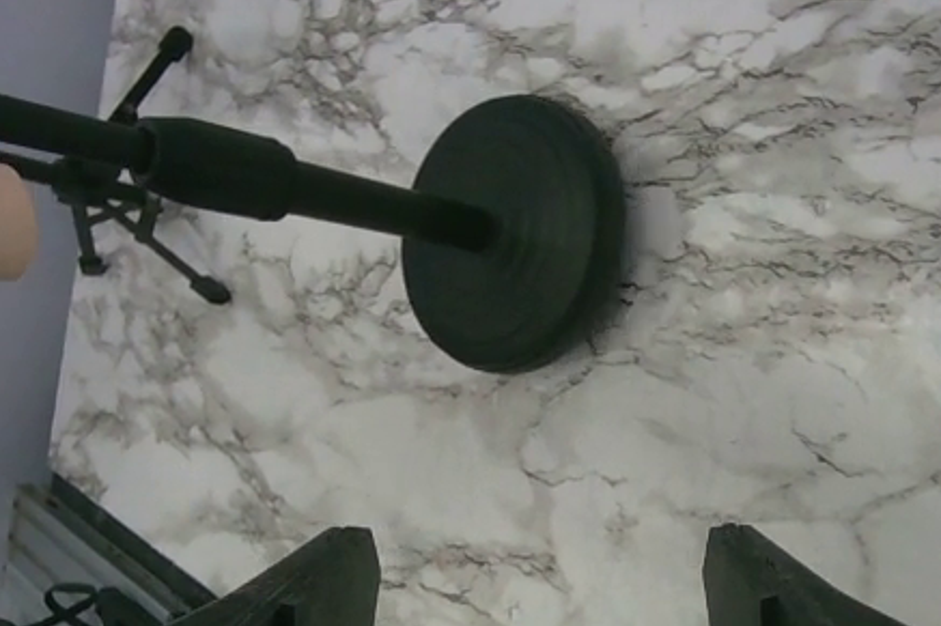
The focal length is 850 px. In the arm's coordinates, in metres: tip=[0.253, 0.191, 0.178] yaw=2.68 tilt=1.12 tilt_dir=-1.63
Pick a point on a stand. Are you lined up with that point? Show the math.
Stand: pixel (513, 214)
Going straight down, the gripper lands at: (868, 529)
Offset right in the image ≈ -0.116 m
Offset up in the image ≈ 0.122 m
Image right, in the arm's axes = (cos(yaw), sin(yaw)) = (cos(2.68), sin(2.68)) = (-0.895, 0.445)
Image up, in the arm's axes = (-sin(yaw), cos(yaw)) = (-0.445, -0.895)
Move = offset right × image right + offset up × image up = -0.116 × (-0.895, 0.445) + 0.122 × (-0.445, -0.895) = (0.050, -0.161) m
New position = tip + move = (0.253, 0.191) + (0.050, -0.161) = (0.303, 0.030) m
Distance to move = √(0.050² + (-0.161)²) = 0.169 m
Lined up (within 0.02 m)? 0.169 ≥ 0.02, so no
